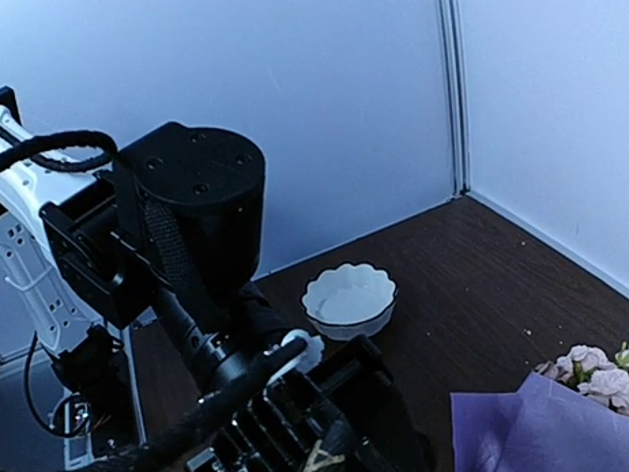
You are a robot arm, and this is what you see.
The camera's distance to the surface at (350,173) comes out to 858mm.
The distance between the lens and the surface at (500,18) is 680mm.
The real-world distance between the surface at (530,184) and the surface at (91,406) is approximately 802mm.
Seen from the camera, the surface at (530,184) lies at a depth of 768mm.
Measured point to point, the surface at (350,173) and the surface at (36,425) are 698mm apart.
The surface at (36,425) is at a depth of 580mm.
